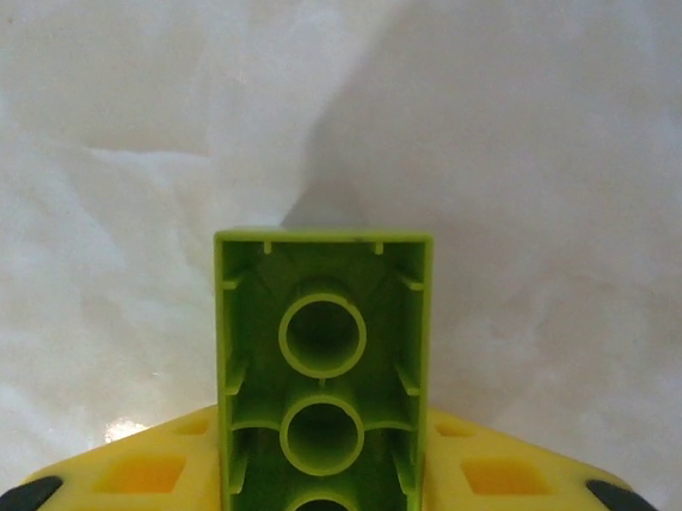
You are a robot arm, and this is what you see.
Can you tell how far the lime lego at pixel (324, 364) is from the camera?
75 mm from the camera.
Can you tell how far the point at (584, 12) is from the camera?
90 mm from the camera.
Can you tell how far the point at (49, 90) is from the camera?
85 mm from the camera.
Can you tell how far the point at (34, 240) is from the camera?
88 mm from the camera.
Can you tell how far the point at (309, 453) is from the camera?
78 mm from the camera.
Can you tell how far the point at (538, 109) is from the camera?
92 mm from the camera.
